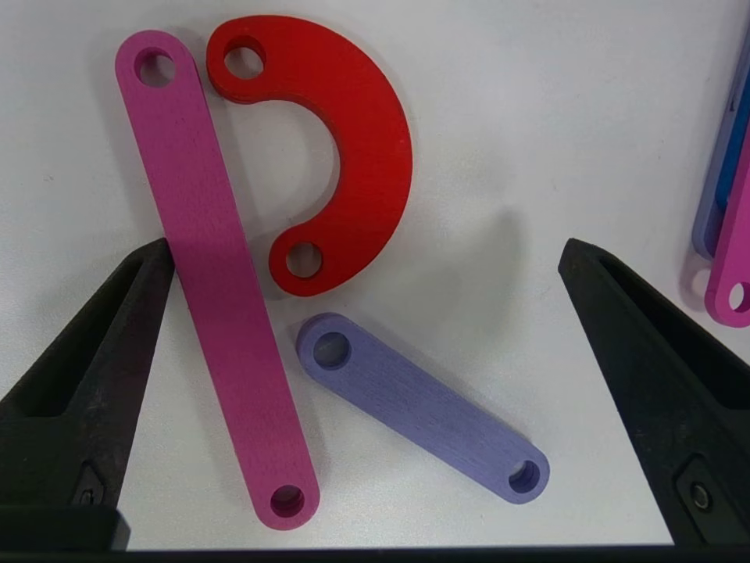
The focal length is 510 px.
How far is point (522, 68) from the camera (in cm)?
13.9
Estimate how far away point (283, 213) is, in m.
0.130
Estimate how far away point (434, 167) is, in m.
0.137
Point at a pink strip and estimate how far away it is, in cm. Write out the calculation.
Pixel: (167, 110)
Opposite edges: (144, 31), (290, 528)
Apparent span = sqrt((290 - 144)^2 + (528 - 31)^2) = 518 px
Actual span: about 12.7 cm
Depth = focal length * actual span / apparent span = 510 * 12.7 / 518 = 12.5 cm
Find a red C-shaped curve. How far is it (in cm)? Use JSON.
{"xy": [320, 75], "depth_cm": 12.3}
